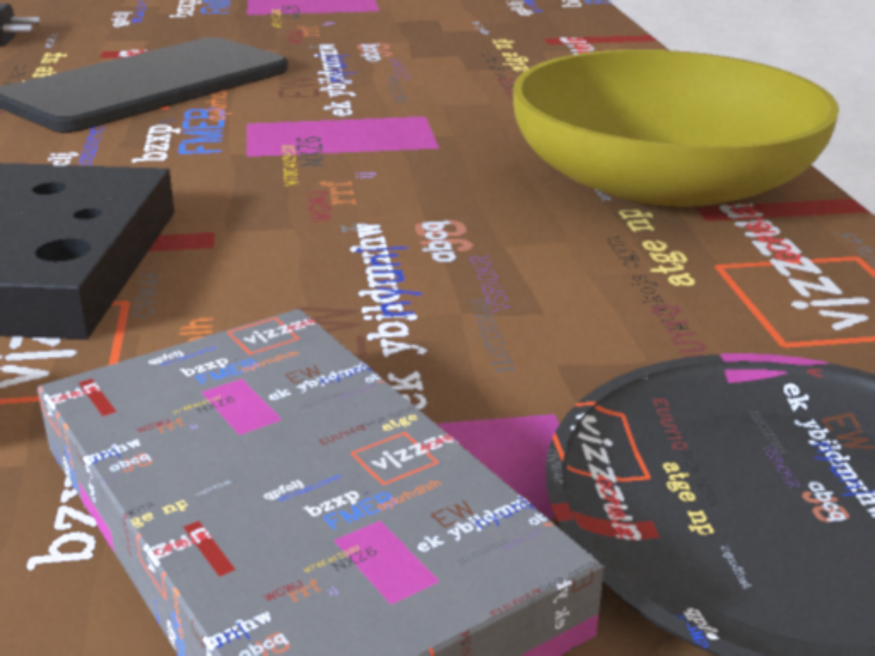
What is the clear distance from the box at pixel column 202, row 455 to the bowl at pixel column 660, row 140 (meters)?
0.15 meters
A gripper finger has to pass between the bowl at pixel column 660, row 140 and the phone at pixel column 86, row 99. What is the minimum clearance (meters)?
0.18 meters
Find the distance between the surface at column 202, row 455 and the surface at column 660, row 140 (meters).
0.32 meters
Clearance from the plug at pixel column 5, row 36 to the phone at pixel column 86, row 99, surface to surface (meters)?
0.08 meters
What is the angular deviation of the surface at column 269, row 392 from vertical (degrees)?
90 degrees
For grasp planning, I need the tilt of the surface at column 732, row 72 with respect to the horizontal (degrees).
84 degrees
